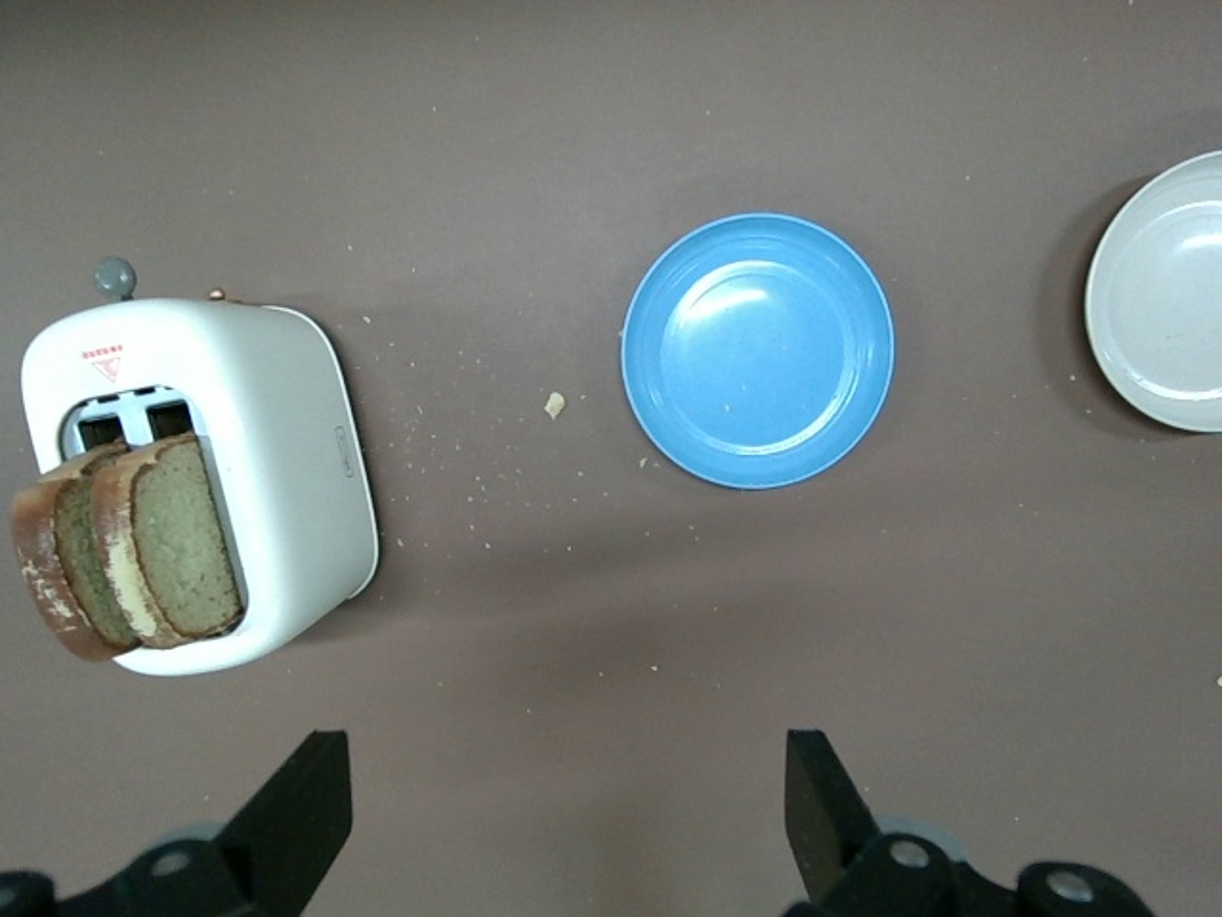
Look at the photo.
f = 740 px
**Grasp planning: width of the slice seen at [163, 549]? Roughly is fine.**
7 cm

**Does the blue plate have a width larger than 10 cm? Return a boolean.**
true

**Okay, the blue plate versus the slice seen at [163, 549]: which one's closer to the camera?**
the slice

